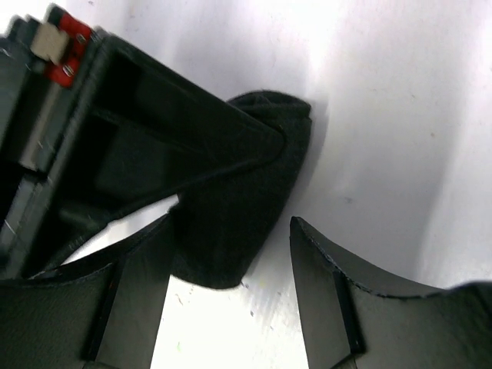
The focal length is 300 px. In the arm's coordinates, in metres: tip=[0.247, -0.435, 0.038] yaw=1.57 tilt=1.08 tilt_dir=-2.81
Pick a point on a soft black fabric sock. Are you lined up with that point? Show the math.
Soft black fabric sock: pixel (226, 215)
Spot straight below the gripper: (232, 222)
Error right in the picture ≈ 0.001 m
Error up in the picture ≈ 0.003 m
Picture right, in the arm's axes = (cos(yaw), sin(yaw)) = (cos(1.57), sin(1.57)) = (0.001, 1.000)
Picture up, in the arm's axes = (-sin(yaw), cos(yaw)) = (-1.000, 0.001)
Move = error right × picture right + error up × picture up = 0.001 × (0.001, 1.000) + 0.003 × (-1.000, 0.001) = (-0.003, 0.001) m
Target = tip + move = (0.247, -0.435) + (-0.003, 0.001) = (0.244, -0.434) m
Distance to move = √((-0.003)² + 0.001²) = 0.003 m
Lined up (within 0.02 m)? 0.003 < 0.02, so yes
